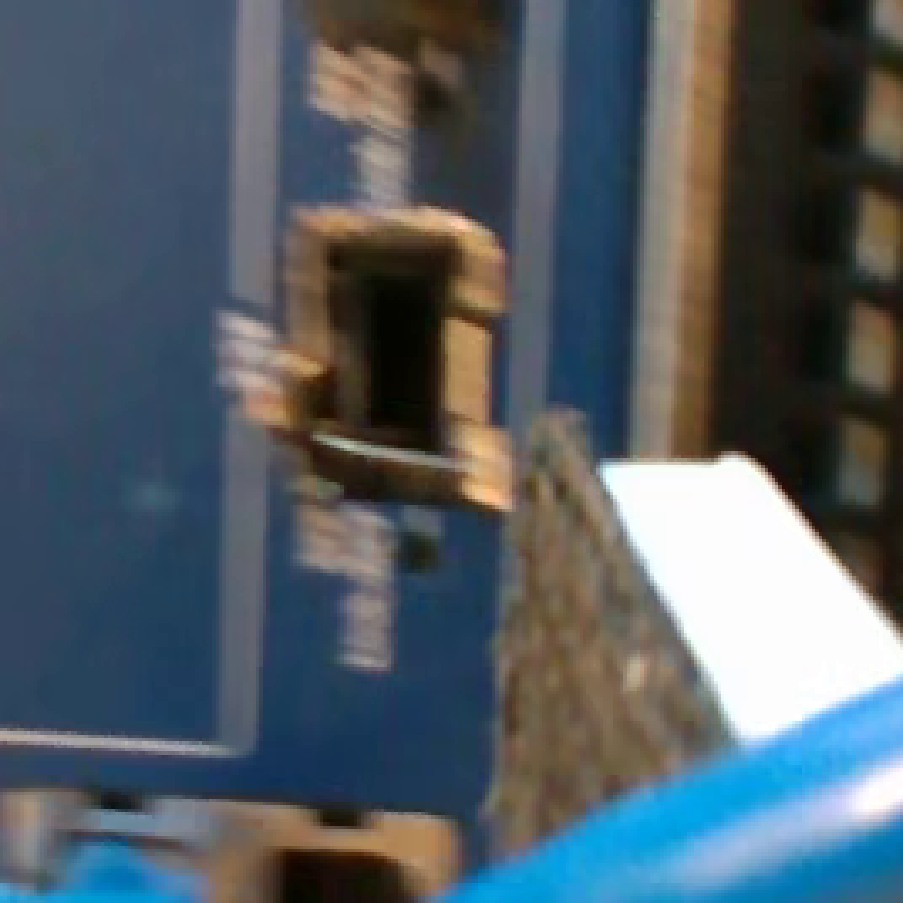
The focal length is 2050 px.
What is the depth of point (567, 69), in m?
0.127
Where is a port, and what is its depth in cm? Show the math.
Pixel: (399, 294)
Opposite edges: (394, 210), (394, 496)
Size in the image = 496 - 210 = 286 px
Physical size ≈ 1.8 cm
Depth = focal length × physical size / size in the image = 2050 × 1.8 / 286 = 12.9 cm
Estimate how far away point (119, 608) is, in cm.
12.8
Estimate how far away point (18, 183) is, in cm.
12.6
